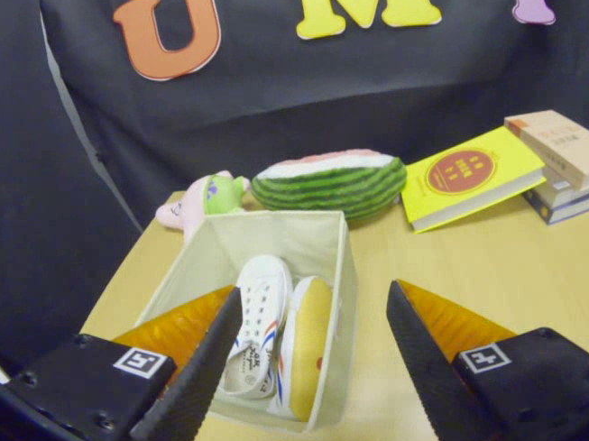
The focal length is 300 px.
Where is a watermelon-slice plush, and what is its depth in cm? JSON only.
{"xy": [330, 183], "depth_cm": 48.1}
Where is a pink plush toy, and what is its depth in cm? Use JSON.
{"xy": [197, 201], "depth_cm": 51.3}
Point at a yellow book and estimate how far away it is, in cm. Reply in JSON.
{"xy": [467, 177], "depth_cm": 48.6}
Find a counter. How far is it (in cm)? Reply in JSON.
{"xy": [536, 269], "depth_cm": 35.0}
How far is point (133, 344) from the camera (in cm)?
8.1
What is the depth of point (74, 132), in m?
0.62
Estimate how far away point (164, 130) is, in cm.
73.8
